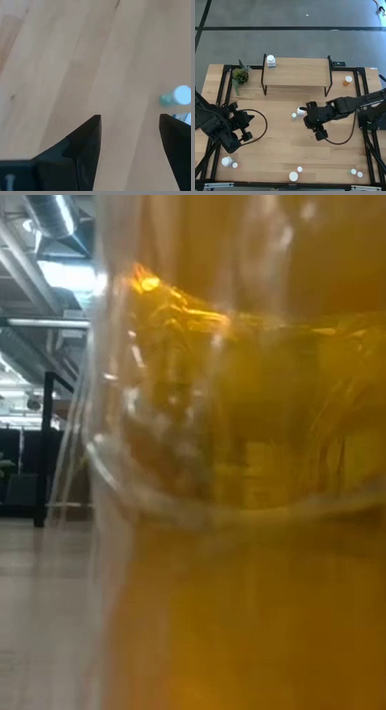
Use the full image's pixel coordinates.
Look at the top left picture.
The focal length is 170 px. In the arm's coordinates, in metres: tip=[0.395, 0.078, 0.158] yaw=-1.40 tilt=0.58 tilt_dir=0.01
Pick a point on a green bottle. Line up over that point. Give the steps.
Green bottle: at (177, 96)
Where the gripper would land: (109, 127)
Gap right in the image ≈ 0.086 m
Gap up in the image ≈ 0.039 m
Image right, in the arm's axes = (cos(yaw), sin(yaw)) = (cos(-1.40), sin(-1.40)) = (0.170, -0.985)
Image up, in the arm's axes = (-sin(yaw), cos(yaw)) = (0.985, 0.170)
Move = gap right * image right + gap up * image up = 0.086 * (0.170, -0.985) + 0.039 * (0.985, 0.170) = (0.053, -0.078) m
Target = tip + move = (0.395, 0.078) + (0.053, -0.078) = (0.448, 0.000) m
Distance to move = sqrt(0.053^2 + (-0.078)^2) = 0.094 m
Lined up to begin with (within 0.02 m)? 0.094 >= 0.02, so no
